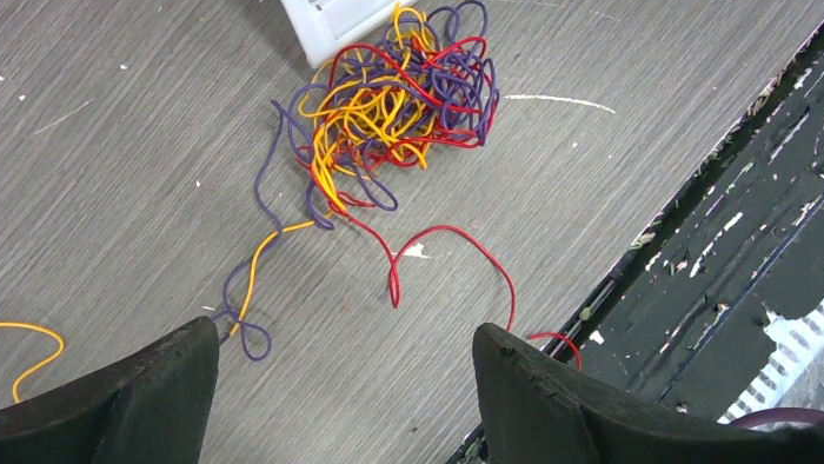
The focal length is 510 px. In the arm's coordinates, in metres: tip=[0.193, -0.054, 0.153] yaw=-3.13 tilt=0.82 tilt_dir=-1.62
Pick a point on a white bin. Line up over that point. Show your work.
White bin: pixel (336, 12)
Spot straight below the gripper: (331, 287)
Gap right in the image ≈ 0.002 m
Gap up in the image ≈ 0.135 m
Image right, in the arm's axes = (cos(yaw), sin(yaw)) = (cos(-3.13), sin(-3.13)) = (-1.000, -0.012)
Image up, in the arm's axes = (-sin(yaw), cos(yaw)) = (0.012, -1.000)
Move = gap right * image right + gap up * image up = 0.002 * (-1.000, -0.012) + 0.135 * (0.012, -1.000) = (0.000, -0.135) m
Goal = tip + move = (0.193, -0.054) + (0.000, -0.135) = (0.193, -0.189) m
Length of the move = sqrt(0.000^2 + (-0.135)^2) = 0.135 m
Lined up to begin with (within 0.02 m)? 0.135 >= 0.02, so no
